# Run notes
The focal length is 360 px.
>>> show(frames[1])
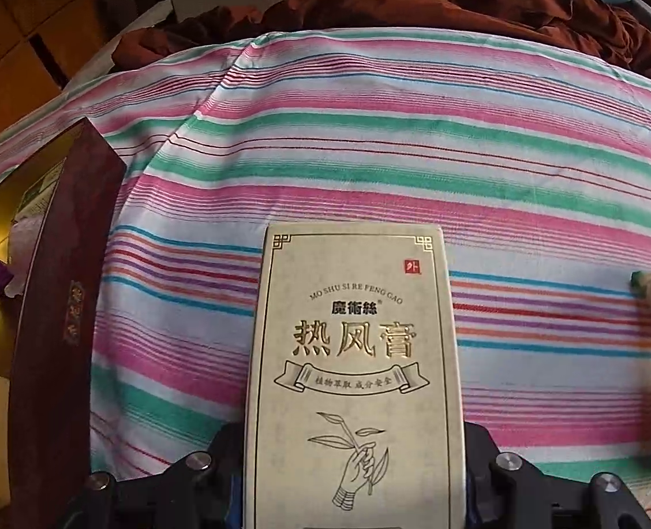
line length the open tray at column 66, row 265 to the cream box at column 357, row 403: 0.167 meters
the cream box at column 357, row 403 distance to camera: 0.077 meters
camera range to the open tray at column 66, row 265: 0.152 meters
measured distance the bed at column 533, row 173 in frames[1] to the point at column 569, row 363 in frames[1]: 0.106 meters
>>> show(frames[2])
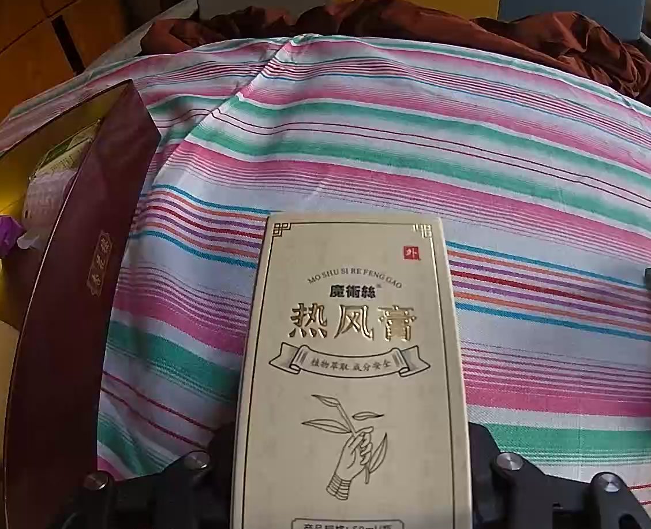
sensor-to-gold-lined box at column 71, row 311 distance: 0.122 meters
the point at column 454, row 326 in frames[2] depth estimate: 0.085 meters
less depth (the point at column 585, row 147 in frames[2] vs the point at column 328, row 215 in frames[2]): The point at column 328, row 215 in frames[2]
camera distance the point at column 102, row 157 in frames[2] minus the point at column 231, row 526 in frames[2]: 0.098 meters
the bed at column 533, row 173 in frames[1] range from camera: 0.167 meters
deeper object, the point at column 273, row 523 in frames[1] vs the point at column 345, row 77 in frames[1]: The point at column 345, row 77 in frames[1]
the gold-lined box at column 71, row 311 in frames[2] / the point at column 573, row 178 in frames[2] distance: 0.277 meters
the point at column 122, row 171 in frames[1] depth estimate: 0.225 meters
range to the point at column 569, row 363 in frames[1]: 0.117 meters
